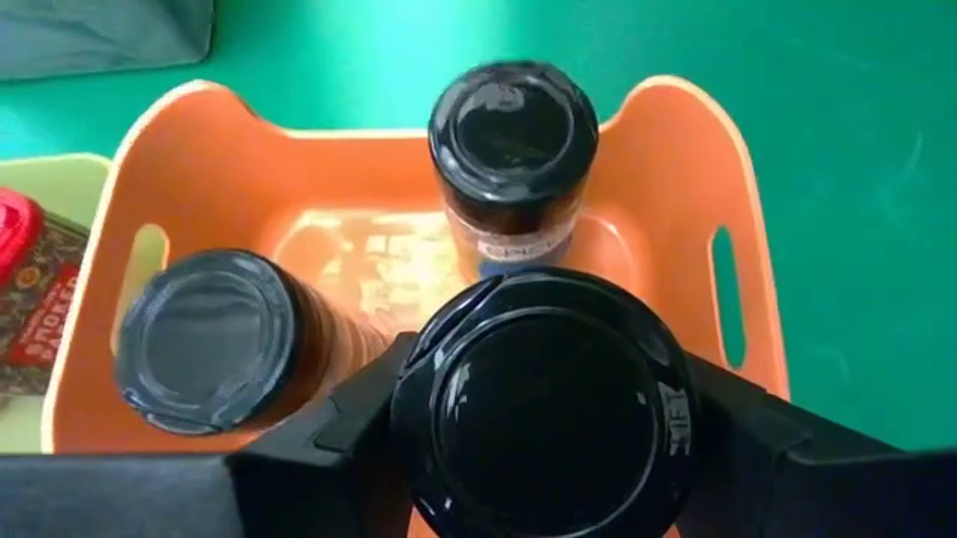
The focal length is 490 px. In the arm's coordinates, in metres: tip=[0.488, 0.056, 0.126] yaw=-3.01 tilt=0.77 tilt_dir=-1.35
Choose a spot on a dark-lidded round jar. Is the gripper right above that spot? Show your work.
Dark-lidded round jar: at (542, 423)
Where the gripper would land: (527, 357)
Offset right in the image ≈ 0.002 m
Offset up in the image ≈ -0.018 m
Image right, in the arm's axes = (cos(yaw), sin(yaw)) = (cos(-3.01), sin(-3.01)) = (-0.991, -0.131)
Image up, in the arm's axes = (-sin(yaw), cos(yaw)) = (0.131, -0.991)
Move = offset right × image right + offset up × image up = 0.002 × (-0.991, -0.131) + (-0.018) × (0.131, -0.991) = (-0.004, 0.018) m
Goal = tip + move = (0.488, 0.056) + (-0.004, 0.018) = (0.484, 0.074) m
Length of the move = √((-0.004)² + 0.018²) = 0.018 m
Lined up (within 0.02 m)? 0.018 < 0.02, so yes
